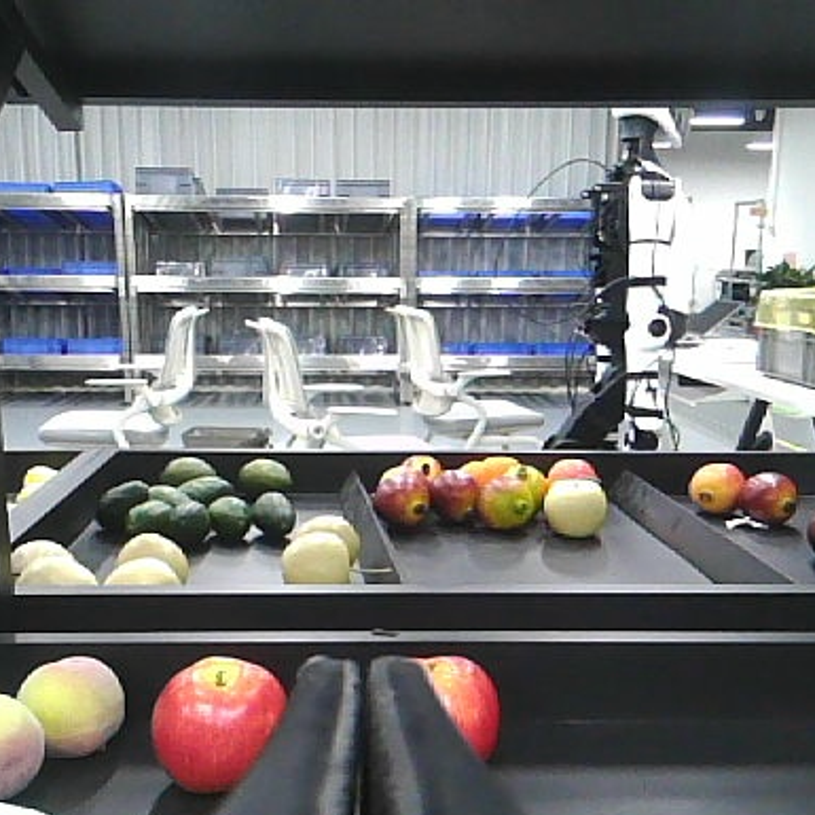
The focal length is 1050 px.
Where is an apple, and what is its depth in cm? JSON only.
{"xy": [219, 710], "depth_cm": 71.8}
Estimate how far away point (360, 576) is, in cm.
118.7
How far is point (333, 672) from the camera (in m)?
0.118
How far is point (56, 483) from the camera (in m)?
1.393
